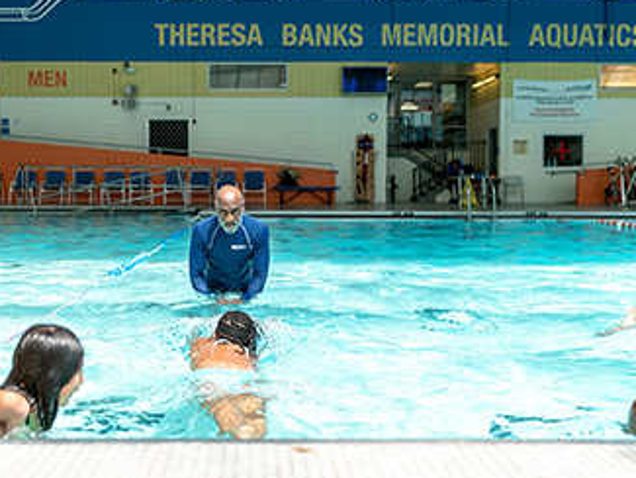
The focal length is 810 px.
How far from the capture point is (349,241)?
10.9 metres

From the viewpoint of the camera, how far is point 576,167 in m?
18.9

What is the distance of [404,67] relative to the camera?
2189cm

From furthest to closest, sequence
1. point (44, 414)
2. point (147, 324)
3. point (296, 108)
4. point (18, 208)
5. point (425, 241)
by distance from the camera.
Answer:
1. point (296, 108)
2. point (18, 208)
3. point (425, 241)
4. point (147, 324)
5. point (44, 414)

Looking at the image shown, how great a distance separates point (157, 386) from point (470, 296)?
138 inches

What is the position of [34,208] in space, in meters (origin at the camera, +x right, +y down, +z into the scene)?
(-5.53, -0.59, 15.31)

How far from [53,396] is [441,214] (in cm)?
1312

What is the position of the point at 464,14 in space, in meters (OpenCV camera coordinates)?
(3.38, -5.20, 18.85)

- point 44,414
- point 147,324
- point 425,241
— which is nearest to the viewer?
point 44,414

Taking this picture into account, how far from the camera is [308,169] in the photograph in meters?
18.7

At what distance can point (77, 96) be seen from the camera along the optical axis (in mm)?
18443

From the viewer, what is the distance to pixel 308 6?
18748 millimetres

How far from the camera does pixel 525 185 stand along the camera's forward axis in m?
19.1

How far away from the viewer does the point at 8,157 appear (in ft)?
56.6

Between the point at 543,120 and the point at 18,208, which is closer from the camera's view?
the point at 18,208

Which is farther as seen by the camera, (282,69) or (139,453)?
(282,69)

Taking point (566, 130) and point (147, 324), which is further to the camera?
point (566, 130)

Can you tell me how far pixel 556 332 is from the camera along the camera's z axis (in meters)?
5.54

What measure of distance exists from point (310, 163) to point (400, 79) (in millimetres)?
5928

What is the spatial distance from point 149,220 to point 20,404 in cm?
1221

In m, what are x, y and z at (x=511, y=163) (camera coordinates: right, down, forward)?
(4.47, -1.76, 19.10)

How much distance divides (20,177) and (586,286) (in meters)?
13.2

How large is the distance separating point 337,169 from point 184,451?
57.9ft
